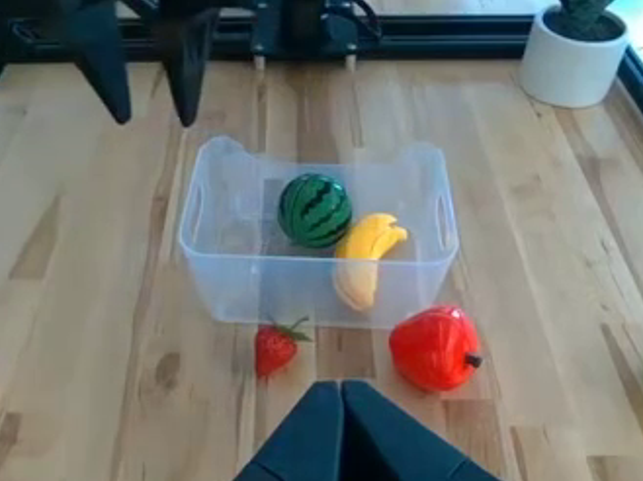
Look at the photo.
Q: If the image were flipped horizontally, which would be further left, the red fruit at (x=436, y=347) or the striped watermelon?
A: the red fruit
Q: If this image had been mistakenly mirrored left-to-right, on which side of the striped watermelon would the red fruit at (x=436, y=347) appear, left or right?
A: left
Q: Suppose a check flags an error unless the yellow banana sits right of the gripper from the camera's view. Would the check pass?
A: yes
